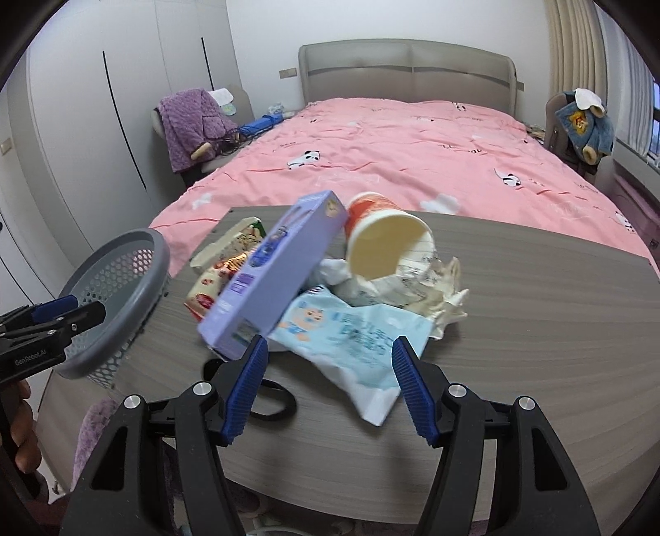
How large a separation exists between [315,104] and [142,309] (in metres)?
1.99

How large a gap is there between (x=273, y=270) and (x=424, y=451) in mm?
157

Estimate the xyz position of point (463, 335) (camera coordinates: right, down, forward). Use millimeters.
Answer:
(104, 46, 175)

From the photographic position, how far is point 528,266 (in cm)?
21.1

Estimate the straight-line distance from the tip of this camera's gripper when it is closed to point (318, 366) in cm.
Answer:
2.6

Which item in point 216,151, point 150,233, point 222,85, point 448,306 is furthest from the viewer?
point 222,85

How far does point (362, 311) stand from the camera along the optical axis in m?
0.16

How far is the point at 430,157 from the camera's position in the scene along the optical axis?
580mm

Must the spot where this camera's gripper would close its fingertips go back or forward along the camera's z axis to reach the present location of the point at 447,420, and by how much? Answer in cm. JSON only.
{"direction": "back", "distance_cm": 6.8}

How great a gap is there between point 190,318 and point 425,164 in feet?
1.93

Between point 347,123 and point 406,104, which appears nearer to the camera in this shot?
point 347,123

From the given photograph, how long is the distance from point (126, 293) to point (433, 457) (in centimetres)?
52.3

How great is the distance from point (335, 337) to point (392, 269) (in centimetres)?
6.6

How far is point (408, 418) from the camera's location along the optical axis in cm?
13.9

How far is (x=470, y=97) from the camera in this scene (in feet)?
4.77

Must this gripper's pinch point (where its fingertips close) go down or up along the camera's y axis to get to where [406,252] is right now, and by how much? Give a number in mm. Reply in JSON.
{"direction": "up", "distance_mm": 54}

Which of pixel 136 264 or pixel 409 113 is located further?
pixel 409 113

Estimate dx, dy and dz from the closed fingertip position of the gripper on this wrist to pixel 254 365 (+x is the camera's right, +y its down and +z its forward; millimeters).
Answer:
(-31, -1, -35)

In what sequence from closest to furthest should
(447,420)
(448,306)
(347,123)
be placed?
(447,420) → (448,306) → (347,123)

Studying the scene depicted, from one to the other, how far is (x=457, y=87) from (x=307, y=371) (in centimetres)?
229.1

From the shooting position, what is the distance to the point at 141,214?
1.16 metres

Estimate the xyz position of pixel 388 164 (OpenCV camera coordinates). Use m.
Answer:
(0.141, -0.271, 0.562)

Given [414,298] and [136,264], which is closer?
[414,298]

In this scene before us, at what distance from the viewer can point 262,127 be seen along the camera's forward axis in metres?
1.46

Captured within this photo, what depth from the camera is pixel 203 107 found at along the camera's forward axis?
1.03 meters

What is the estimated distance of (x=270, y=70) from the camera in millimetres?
1779

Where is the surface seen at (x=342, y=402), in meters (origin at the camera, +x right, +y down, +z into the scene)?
(0.008, 0.084, 0.153)
